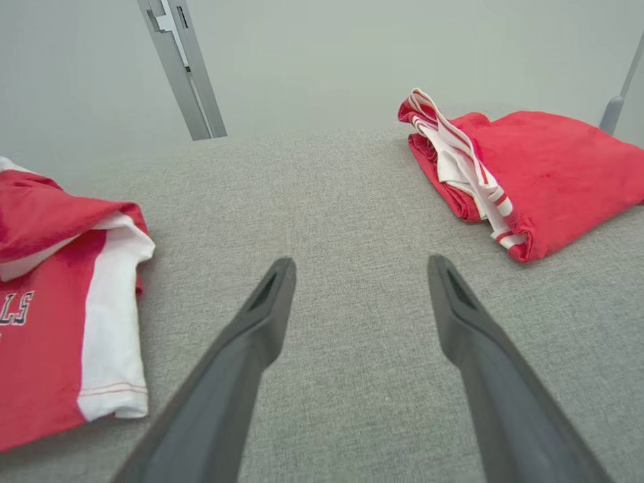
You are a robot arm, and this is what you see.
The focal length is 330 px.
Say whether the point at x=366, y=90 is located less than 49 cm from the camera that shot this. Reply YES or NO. NO
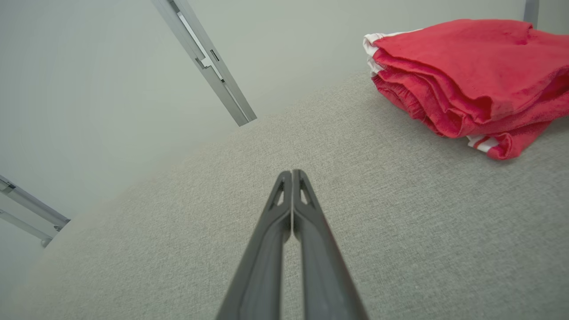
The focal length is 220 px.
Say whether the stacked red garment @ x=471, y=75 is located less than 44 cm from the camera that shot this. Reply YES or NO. YES
